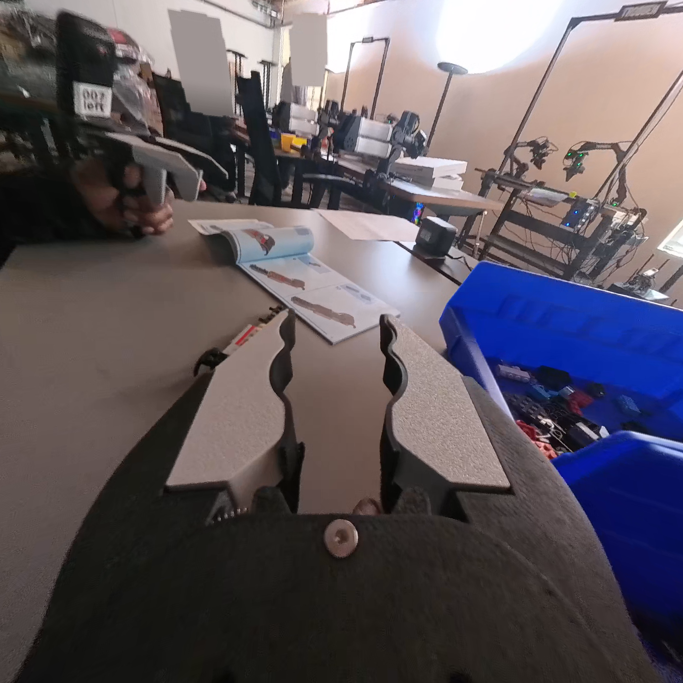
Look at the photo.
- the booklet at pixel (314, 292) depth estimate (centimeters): 38
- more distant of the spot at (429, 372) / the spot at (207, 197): spot at (207, 197)
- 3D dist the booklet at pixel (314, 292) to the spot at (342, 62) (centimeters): 624
